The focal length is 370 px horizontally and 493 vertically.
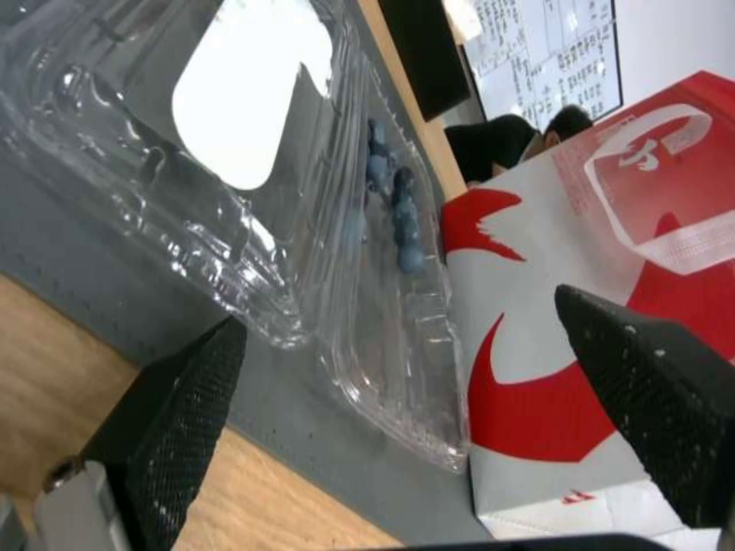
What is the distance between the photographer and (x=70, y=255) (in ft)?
0.287

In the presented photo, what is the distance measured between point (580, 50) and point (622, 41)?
24.6cm

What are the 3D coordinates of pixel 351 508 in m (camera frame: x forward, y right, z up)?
(0.154, -0.005, -0.071)

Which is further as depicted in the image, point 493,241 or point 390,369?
point 493,241

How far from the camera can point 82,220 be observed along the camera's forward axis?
0.301 ft

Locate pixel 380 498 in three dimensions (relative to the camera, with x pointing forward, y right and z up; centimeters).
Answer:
(17.4, 0.7, -7.7)

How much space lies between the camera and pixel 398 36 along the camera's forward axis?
1.766 ft

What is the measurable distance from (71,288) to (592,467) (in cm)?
30.4

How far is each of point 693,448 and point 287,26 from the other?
6.66 inches

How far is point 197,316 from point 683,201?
354 millimetres

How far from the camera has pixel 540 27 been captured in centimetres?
245.3

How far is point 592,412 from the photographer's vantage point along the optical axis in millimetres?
274

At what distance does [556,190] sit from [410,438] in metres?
0.272

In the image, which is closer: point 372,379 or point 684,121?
point 372,379

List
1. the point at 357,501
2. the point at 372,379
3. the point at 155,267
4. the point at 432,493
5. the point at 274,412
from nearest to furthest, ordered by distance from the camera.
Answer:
the point at 155,267 < the point at 274,412 < the point at 357,501 < the point at 372,379 < the point at 432,493

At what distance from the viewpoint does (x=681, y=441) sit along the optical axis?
0.241ft

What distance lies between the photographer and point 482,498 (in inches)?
11.45

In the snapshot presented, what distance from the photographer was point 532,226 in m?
0.371

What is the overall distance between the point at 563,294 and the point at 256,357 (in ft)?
0.333

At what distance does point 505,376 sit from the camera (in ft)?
1.054

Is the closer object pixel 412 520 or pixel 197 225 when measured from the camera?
pixel 197 225

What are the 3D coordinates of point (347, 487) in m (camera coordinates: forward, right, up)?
(0.155, -0.007, -0.065)

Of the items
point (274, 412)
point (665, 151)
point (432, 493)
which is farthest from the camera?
point (665, 151)
